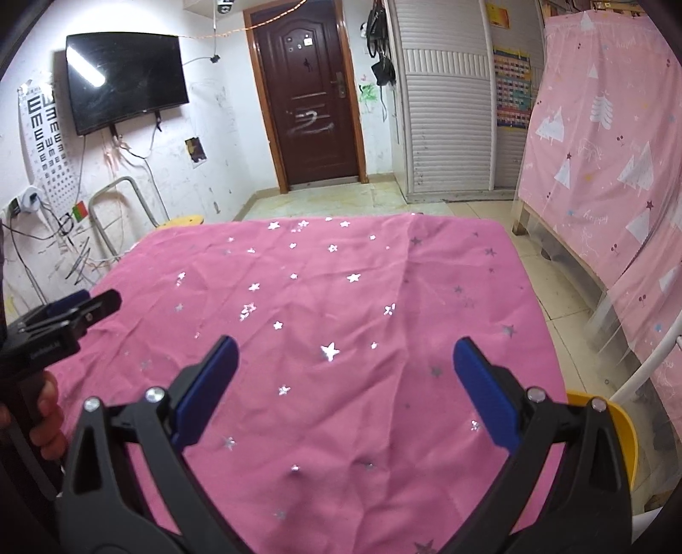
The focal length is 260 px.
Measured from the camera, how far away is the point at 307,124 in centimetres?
224.9

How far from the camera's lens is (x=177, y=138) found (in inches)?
51.56

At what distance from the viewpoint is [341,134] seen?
7.573 feet

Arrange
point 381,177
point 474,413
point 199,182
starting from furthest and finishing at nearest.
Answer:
point 381,177
point 199,182
point 474,413

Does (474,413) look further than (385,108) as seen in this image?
No

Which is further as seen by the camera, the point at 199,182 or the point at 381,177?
the point at 381,177

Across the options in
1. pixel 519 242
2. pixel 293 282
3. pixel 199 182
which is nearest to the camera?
pixel 293 282

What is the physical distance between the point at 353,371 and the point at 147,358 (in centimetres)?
18.2

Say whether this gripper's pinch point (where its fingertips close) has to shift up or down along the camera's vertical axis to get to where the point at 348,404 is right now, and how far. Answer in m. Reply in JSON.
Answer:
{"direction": "down", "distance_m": 0.042}

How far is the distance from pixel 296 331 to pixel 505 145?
2273 mm

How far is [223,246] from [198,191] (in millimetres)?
1662

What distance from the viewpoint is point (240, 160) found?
227.7cm

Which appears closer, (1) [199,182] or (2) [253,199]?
(1) [199,182]

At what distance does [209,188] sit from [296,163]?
101.3 centimetres

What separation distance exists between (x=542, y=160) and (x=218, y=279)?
160.0 centimetres

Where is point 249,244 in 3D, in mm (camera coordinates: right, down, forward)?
(-116, -29, 300)

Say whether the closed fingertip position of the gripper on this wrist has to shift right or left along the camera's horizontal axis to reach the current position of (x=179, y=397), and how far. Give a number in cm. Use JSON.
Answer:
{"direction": "left", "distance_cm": 5.3}

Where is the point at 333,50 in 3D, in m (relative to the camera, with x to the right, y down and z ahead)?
(-0.115, -1.997, 1.784)

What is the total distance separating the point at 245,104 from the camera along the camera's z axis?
202.5 cm

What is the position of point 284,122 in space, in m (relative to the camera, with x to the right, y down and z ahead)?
(-0.599, -1.426, 2.222)

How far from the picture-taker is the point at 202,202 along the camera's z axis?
1662 millimetres

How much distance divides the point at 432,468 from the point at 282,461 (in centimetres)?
7.9

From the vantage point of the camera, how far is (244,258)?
27.7 cm

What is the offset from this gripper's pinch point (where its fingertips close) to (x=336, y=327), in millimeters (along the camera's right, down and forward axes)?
(-7, 6, 57)

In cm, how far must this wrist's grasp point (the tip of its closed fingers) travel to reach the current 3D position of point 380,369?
4.1

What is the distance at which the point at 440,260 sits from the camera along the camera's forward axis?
22.9 cm

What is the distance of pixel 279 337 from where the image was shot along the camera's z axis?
0.185m
